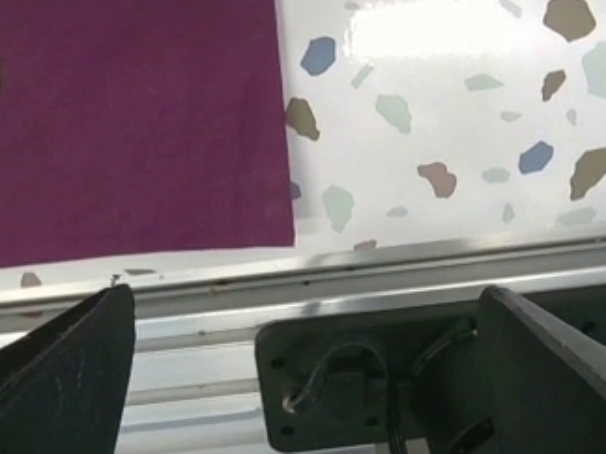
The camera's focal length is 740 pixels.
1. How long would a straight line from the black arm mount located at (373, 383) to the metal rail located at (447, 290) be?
Between the black arm mount located at (373, 383) and the metal rail located at (447, 290), the distance is 0.056m.
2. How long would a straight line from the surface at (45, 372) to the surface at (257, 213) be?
Between the surface at (45, 372) and the surface at (257, 213), the distance is 0.194m.
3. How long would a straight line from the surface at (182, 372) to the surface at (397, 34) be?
Between the surface at (182, 372) and the surface at (397, 34), the distance is 0.179m.
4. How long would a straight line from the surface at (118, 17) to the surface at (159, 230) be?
Between the surface at (118, 17) and the surface at (159, 230), the distance is 0.085m.
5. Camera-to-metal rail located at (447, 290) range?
Measured from the camera, the metal rail located at (447, 290) is 0.327m away.
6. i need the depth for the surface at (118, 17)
In camera coordinates, the surface at (118, 17) has a depth of 0.264m.
